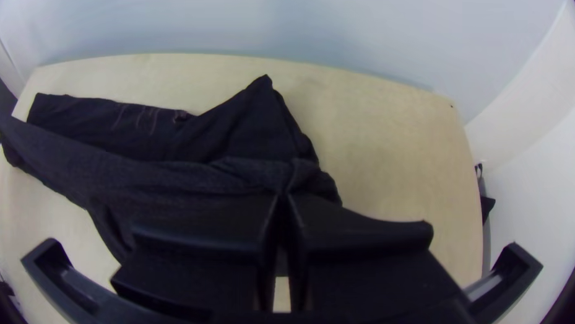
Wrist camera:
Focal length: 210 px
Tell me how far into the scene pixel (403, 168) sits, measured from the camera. about 25.6 cm
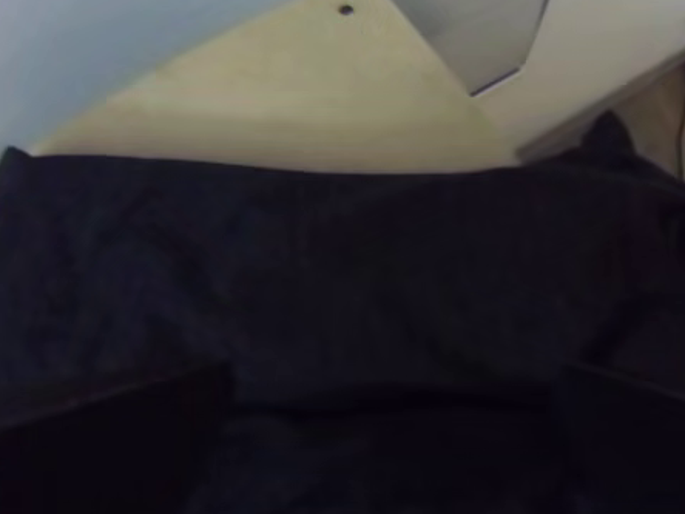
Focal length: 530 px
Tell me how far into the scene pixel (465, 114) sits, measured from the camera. about 20.9 cm
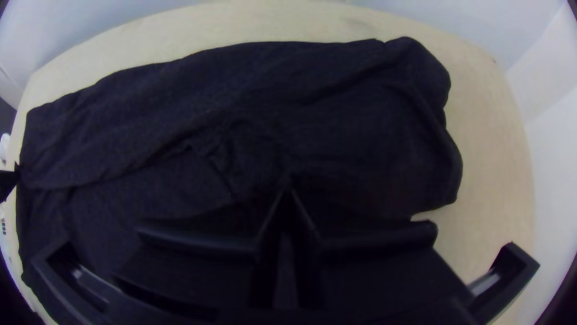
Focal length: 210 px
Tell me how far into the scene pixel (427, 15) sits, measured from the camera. about 26.4 cm
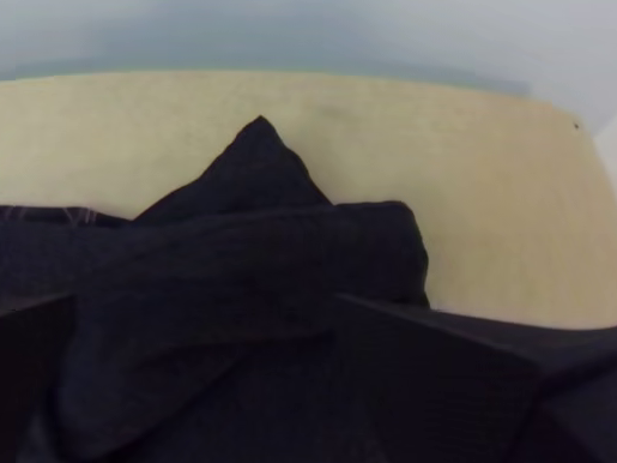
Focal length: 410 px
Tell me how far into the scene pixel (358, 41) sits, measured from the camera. about 36.0 cm
